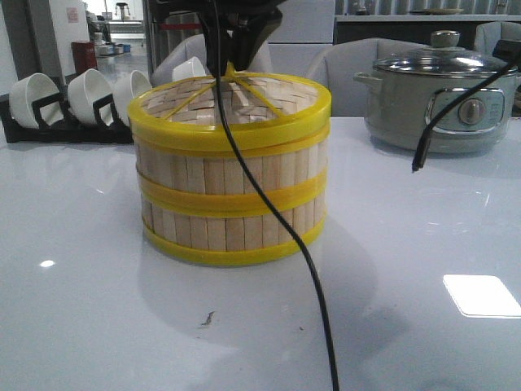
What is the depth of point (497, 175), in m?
0.618
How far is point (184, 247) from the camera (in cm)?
40.1
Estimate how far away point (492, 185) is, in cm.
58.6
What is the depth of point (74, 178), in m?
0.623
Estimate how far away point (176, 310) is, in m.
0.347
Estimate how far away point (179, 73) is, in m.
0.735
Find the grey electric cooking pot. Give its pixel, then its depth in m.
(407, 90), 0.659 m
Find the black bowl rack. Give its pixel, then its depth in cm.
(56, 123), 84.4 cm
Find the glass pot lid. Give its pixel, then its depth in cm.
(445, 55), 69.8 cm
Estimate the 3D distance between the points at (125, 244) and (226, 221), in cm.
13.7
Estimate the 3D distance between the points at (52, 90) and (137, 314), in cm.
67.1
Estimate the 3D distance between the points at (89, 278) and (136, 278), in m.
0.046
